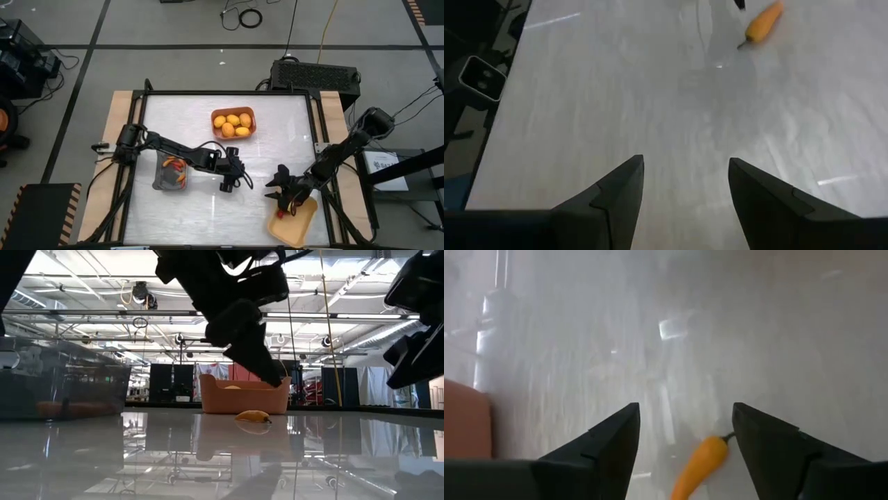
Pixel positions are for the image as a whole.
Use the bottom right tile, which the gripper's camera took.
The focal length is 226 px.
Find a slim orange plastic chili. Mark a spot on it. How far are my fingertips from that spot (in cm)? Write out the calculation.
Where the fingertips would meet: at (688, 417), depth ≈ 11.0 cm
Slim orange plastic chili: at (699, 466), depth ≈ 13.9 cm
Ahead = object depth - fingertip depth = 13.9 - 11.0 = 2.9 cm
Right of the fingertips ≈ 1.0 cm
Down from the fingertips ≈ 3.6 cm
Total distance = √(ahead² + right² + down²) = √(2.9² + 1.0² + 3.6²) = 4.7 cm
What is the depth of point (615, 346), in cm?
18.3
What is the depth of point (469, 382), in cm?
21.5
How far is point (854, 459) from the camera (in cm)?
5.8
